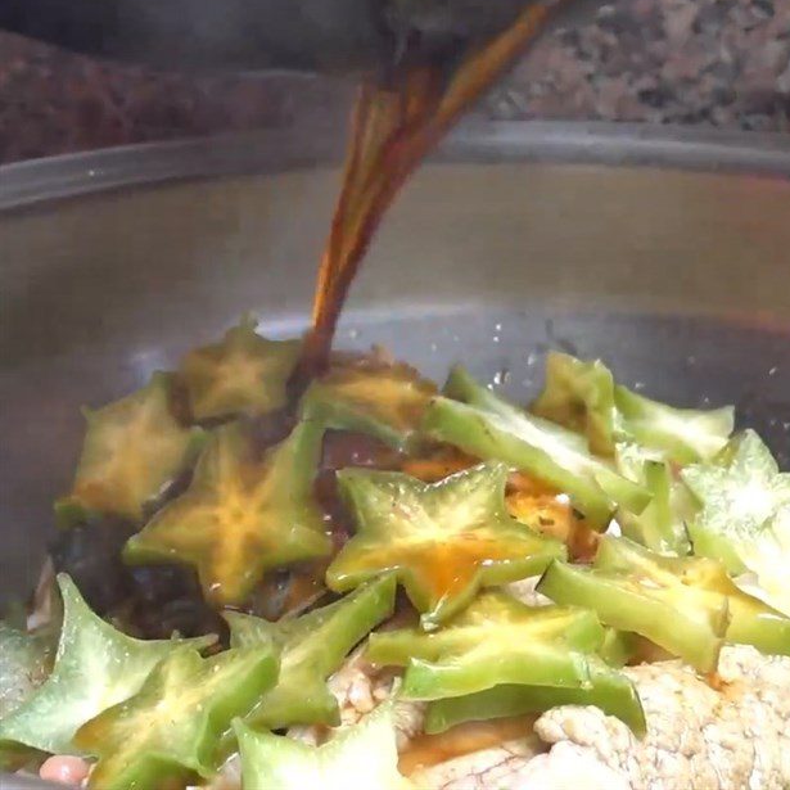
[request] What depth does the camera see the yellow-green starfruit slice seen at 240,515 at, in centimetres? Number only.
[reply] 50.7
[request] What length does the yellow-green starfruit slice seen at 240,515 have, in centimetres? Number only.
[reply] 6.0
